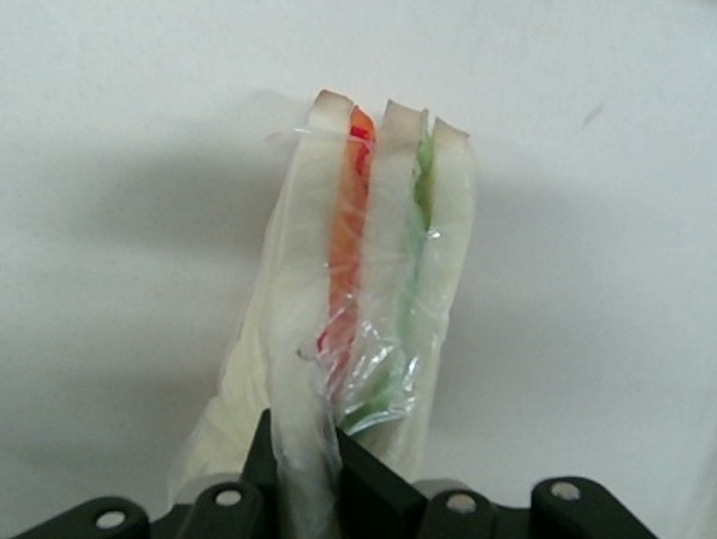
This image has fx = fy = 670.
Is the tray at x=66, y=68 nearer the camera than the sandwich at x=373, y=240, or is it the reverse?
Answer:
the sandwich
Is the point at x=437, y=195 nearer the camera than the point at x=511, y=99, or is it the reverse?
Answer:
the point at x=437, y=195
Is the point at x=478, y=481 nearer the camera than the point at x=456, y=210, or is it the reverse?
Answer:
the point at x=456, y=210
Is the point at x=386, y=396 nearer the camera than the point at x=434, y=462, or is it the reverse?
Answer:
the point at x=386, y=396
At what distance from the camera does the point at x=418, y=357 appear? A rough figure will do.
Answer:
~6 inches
